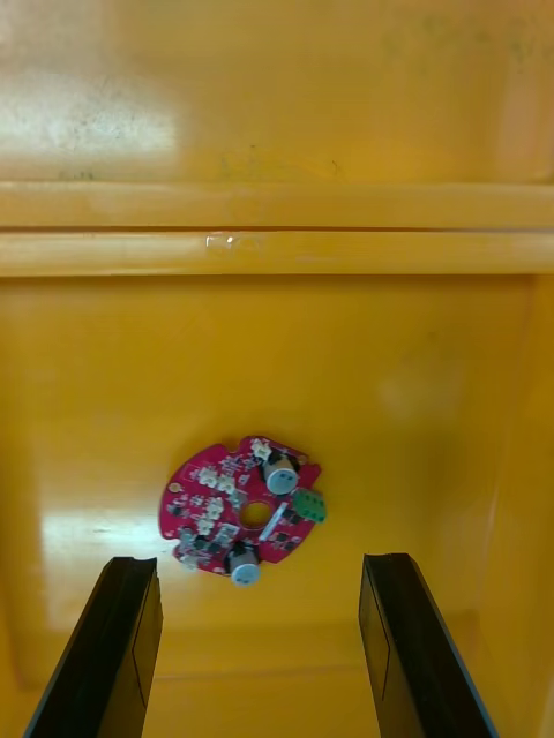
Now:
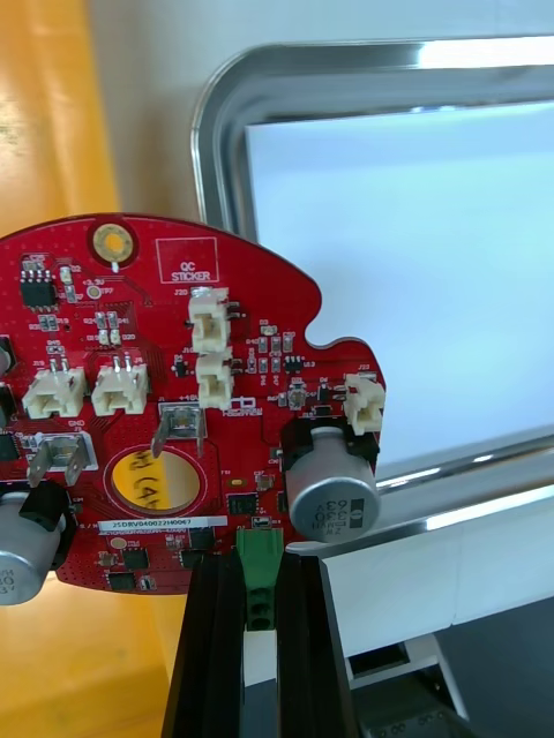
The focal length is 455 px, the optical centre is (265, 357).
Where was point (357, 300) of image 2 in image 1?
out of view
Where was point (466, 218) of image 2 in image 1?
out of view
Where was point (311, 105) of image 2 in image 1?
out of view
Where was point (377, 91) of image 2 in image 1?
out of view
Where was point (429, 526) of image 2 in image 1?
out of view
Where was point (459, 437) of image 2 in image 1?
out of view
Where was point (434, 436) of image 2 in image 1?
out of view
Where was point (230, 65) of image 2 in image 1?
out of view
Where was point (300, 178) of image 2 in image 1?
out of view
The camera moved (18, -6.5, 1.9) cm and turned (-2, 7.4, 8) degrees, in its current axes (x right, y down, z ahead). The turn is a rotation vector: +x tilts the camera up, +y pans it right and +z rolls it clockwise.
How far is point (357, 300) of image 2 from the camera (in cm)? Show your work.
Same point in image 1: out of view, so can't triangulate
Depth ~ 25.0 cm
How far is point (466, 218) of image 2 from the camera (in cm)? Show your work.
Same point in image 1: out of view, so can't triangulate
Depth ~ 25.0 cm
